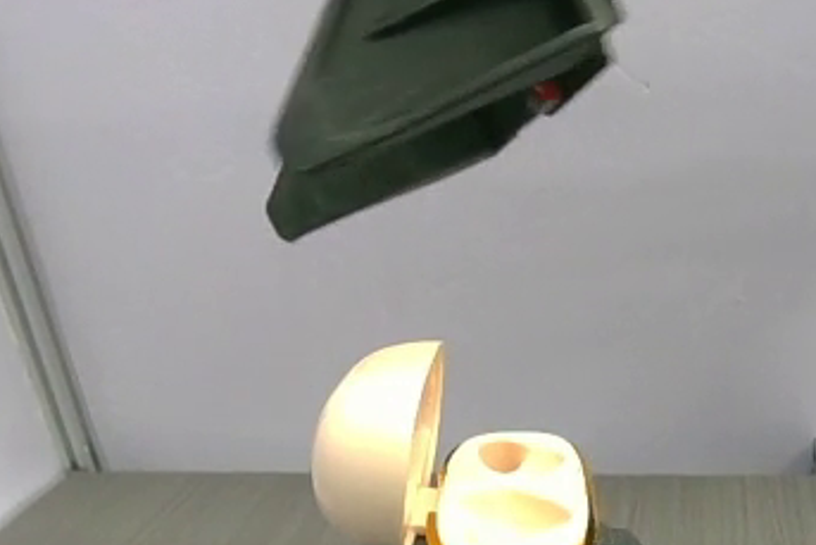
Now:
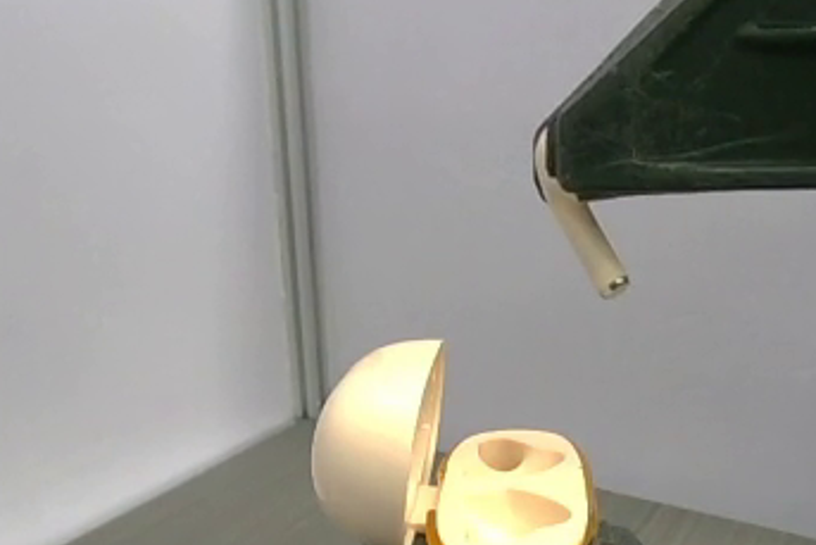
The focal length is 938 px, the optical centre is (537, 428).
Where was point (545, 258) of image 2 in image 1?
[296, 249]
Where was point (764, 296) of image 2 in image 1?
[526, 246]
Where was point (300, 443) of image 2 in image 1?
[77, 498]
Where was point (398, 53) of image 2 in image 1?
[82, 56]
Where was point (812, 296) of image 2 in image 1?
[572, 238]
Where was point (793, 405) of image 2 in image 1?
[577, 349]
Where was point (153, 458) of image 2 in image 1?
out of view
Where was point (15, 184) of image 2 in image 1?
out of view
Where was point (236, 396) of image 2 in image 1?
out of view
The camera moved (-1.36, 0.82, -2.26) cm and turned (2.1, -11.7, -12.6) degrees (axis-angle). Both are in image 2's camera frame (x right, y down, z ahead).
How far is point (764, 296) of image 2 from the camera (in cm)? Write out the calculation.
In image 1: (526, 246)
Lens distortion: small
Without the rotation = (526, 246) rotated by (-2.1, 11.7, 12.6) degrees = (755, 301)
Shift in x = 755 − 764 = -9 px, too small to triangulate
Depth ≈ 79.8 cm
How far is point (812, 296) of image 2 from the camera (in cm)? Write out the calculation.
In image 1: (572, 238)
Lens distortion: small
Without the rotation = (572, 238) rotated by (-2.1, 11.7, 12.6) degrees = (804, 302)
Shift in x = 804 − 812 = -8 px, too small to triangulate
Depth ≈ 77.9 cm
